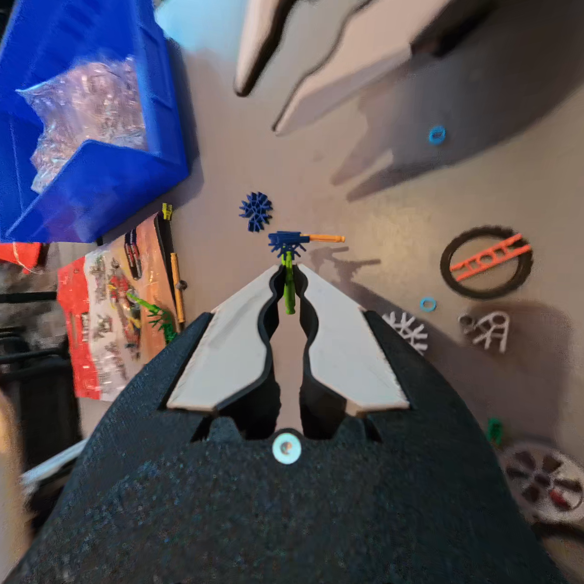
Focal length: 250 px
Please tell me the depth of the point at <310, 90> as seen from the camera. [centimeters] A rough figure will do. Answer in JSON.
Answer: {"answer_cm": 11}
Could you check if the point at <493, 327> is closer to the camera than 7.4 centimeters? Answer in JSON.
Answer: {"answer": false}
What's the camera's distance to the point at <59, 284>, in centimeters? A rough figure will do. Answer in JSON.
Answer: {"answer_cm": 47}
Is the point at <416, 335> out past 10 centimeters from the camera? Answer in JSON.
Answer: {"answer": true}
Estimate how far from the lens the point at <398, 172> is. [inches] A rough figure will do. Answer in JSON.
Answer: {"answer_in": 7}
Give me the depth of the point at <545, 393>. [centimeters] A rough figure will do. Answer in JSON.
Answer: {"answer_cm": 14}
